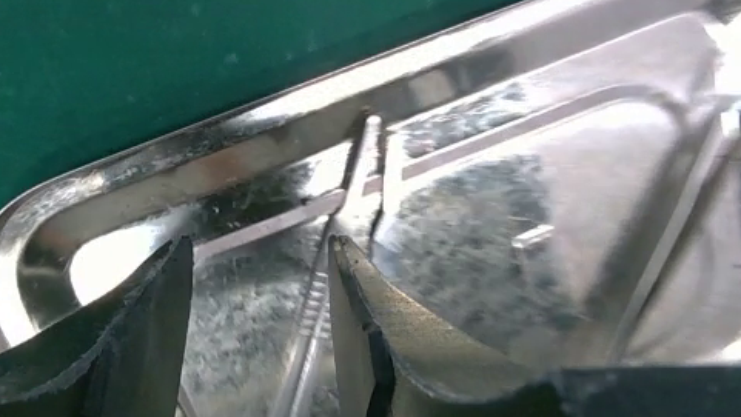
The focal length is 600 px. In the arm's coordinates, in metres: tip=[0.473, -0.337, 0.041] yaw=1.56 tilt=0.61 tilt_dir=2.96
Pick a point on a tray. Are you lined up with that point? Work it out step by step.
Tray: pixel (529, 123)
Going straight down, the gripper lands at: (256, 216)
Offset right in the picture ~ 0.079 m
Offset up in the picture ~ 0.025 m
Picture right, in the arm's axes = (cos(yaw), sin(yaw)) = (cos(1.56), sin(1.56)) = (0.011, 1.000)
Picture up, in the arm's axes = (-sin(yaw), cos(yaw)) = (-1.000, 0.011)
Move = offset right * picture right + offset up * picture up = 0.079 * (0.011, 1.000) + 0.025 * (-1.000, 0.011) = (-0.024, 0.079) m
Target = tip + move = (0.473, -0.337) + (-0.024, 0.079) = (0.449, -0.258) m
Distance to move = sqrt((-0.024)**2 + 0.079**2) = 0.083 m
Lined up (within 0.02 m)? 0.083 >= 0.02, so no
